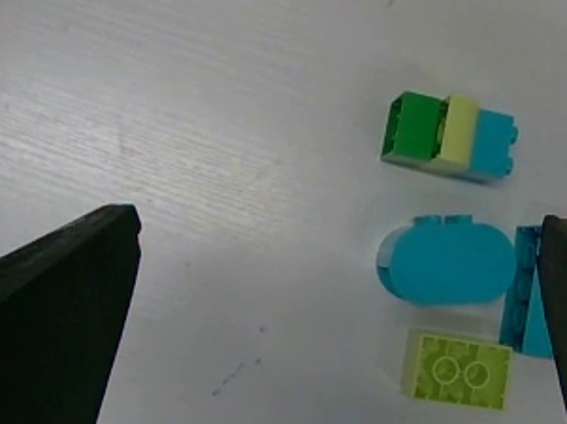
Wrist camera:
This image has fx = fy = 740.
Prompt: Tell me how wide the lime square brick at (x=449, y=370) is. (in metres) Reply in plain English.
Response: About 0.030 m across.

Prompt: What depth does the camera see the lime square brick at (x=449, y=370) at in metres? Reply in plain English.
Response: Somewhere near 0.359 m.

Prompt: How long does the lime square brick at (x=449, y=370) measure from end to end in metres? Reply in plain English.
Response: It's 0.051 m long.

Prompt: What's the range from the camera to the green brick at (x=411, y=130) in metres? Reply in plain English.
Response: Roughly 0.354 m.

